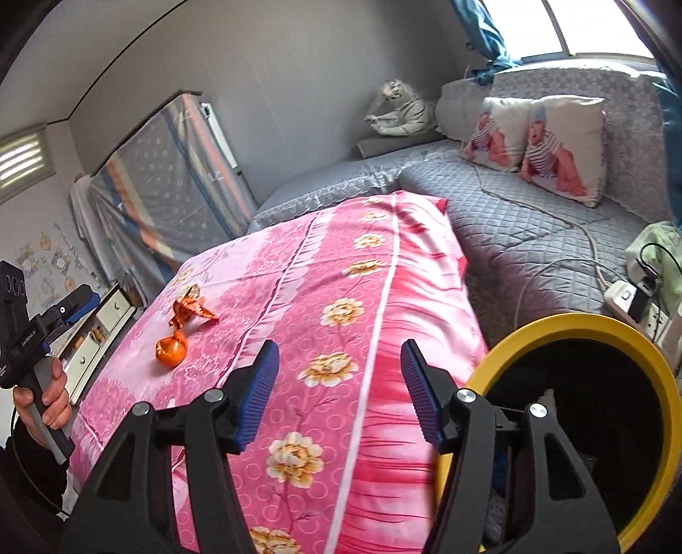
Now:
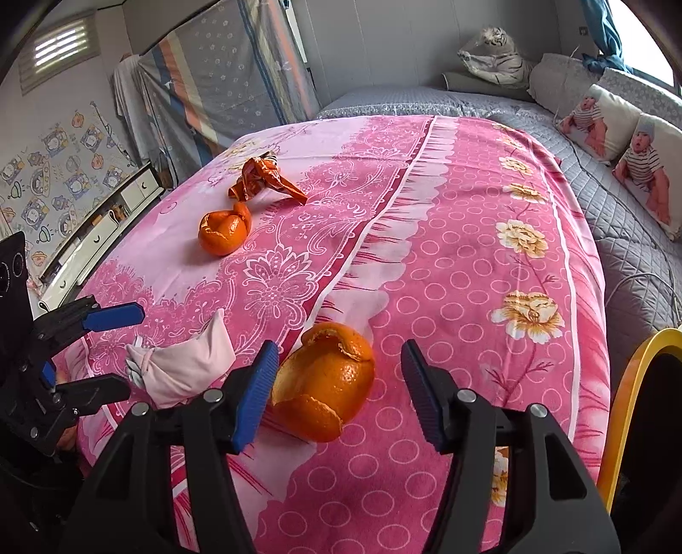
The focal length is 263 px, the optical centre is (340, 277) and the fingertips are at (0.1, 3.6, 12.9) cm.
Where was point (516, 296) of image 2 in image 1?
[319, 359]
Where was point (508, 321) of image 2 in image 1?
[306, 377]
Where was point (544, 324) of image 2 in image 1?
[337, 372]
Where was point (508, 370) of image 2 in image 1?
[305, 406]
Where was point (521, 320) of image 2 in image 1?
[316, 374]
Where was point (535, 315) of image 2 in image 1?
[328, 369]
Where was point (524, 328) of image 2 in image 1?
[318, 379]
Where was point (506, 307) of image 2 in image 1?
[308, 368]
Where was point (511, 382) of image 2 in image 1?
[305, 413]
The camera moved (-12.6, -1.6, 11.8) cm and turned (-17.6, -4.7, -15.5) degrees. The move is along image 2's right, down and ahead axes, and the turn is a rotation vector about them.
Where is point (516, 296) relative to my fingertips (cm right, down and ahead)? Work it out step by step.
In image 1: (319, 359)
Lens distortion: too large to triangulate
Depth ≈ 14.4 cm
Right of the camera ≈ 11.6 cm
Down from the camera ≈ 1.3 cm
From the fingertips = (right, down, depth) − fingertips = (11.6, 1.3, 14.4) − (0.1, 3.6, 12.9) = (11.5, -2.3, 1.5) cm
Between the fingers? no
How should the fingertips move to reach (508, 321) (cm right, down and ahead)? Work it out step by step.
In image 1: (306, 377)
Lens distortion: too large to triangulate
Depth ≈ 13.3 cm
Right of the camera ≈ 10.1 cm
Down from the camera ≈ 2.7 cm
From the fingertips = (right, down, depth) − fingertips = (10.1, 2.7, 13.3) − (0.1, 3.6, 12.9) = (10.0, -0.9, 0.4) cm
Between the fingers? no
